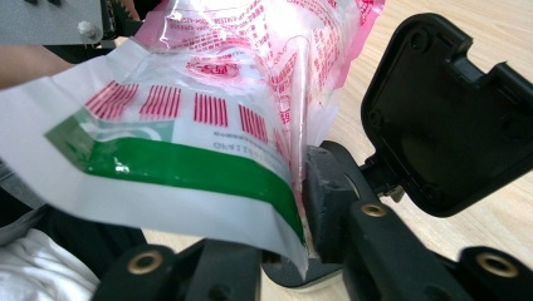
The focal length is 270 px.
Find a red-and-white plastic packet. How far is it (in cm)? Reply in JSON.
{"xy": [167, 131], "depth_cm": 6.9}
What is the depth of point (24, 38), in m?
0.101
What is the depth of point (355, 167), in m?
0.162
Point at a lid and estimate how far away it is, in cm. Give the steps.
Pixel: (446, 114)
Edge pixels: (376, 71), (517, 176)
Size in the image = √((517 − 376)² + (176 − 71)²) = 176 px
Real size ≈ 7.3 cm
Depth = focal length × real size ÷ size in the image = 270 × 7.3 ÷ 176 = 11.2 cm
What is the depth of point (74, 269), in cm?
28.5
